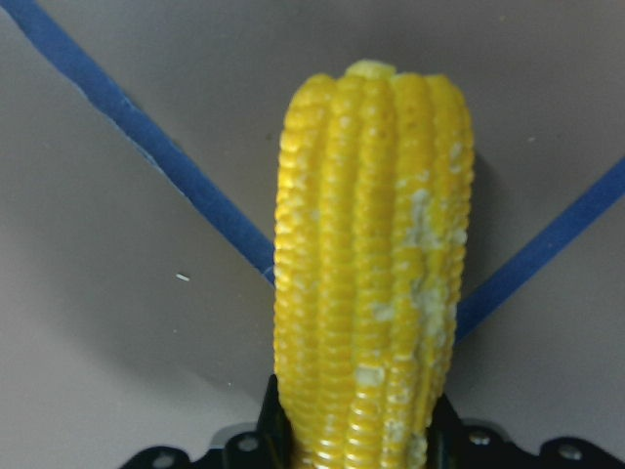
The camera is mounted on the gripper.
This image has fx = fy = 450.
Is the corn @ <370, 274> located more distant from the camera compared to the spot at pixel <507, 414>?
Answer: nope
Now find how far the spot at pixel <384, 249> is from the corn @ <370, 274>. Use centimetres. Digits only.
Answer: 0.7
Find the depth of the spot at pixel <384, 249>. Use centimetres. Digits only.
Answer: 10.4
